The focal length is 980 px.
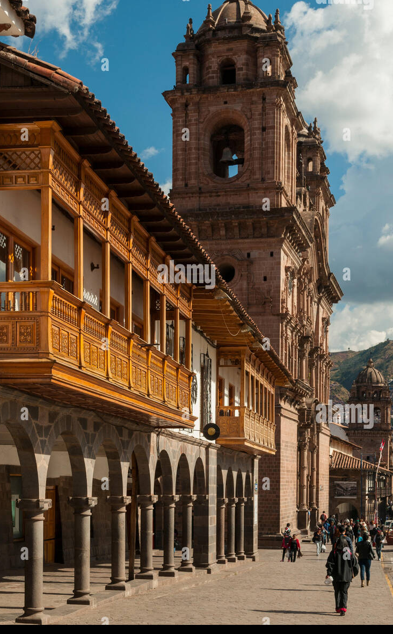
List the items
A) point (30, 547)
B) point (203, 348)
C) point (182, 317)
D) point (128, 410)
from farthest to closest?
1. point (203, 348)
2. point (182, 317)
3. point (128, 410)
4. point (30, 547)

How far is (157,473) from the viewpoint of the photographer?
34.6 meters

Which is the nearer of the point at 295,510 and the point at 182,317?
the point at 182,317

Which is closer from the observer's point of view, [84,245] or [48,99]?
[48,99]

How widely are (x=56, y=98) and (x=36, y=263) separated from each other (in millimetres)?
3312

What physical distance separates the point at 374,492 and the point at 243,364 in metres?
50.2

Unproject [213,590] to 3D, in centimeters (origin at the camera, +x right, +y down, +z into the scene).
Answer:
(37, 603, 2172)

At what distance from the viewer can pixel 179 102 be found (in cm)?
4474

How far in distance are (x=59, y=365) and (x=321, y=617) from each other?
326 inches

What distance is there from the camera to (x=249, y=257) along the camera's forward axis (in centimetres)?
4330

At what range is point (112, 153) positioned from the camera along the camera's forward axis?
13.2m

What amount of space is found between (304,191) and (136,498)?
116ft

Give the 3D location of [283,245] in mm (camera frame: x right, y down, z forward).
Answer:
(3858, -3147, 43337)

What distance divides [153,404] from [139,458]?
12.1 ft

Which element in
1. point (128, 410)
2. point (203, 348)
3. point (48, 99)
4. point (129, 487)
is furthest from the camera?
point (129, 487)

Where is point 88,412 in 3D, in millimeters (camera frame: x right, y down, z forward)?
(-1724, 1534, 15708)

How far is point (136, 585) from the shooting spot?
19507 mm

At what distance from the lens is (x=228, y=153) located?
4165cm

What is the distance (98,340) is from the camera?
1321cm

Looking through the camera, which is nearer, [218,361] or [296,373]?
[218,361]

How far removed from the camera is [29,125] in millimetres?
11404

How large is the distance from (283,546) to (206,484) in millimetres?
9427

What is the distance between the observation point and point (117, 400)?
14.2 metres
